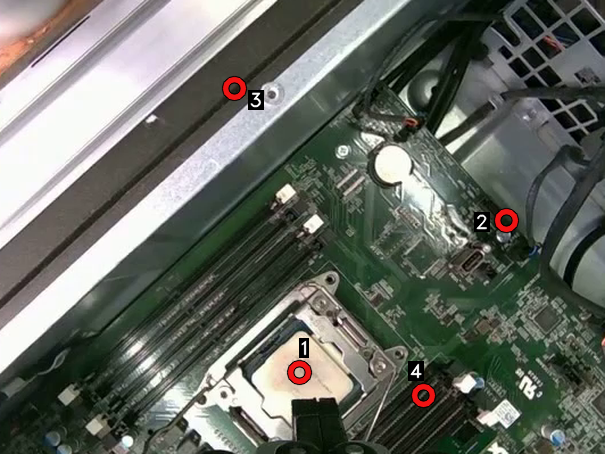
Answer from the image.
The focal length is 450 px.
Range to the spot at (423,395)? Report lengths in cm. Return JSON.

{"answer_cm": 24.2}

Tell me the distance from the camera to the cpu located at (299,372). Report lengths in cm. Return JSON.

{"answer_cm": 23.3}

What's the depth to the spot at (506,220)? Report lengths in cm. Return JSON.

{"answer_cm": 25.4}

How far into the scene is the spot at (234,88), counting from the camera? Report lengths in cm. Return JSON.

{"answer_cm": 9.3}

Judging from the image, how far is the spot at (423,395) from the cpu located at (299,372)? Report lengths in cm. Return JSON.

{"answer_cm": 6.9}

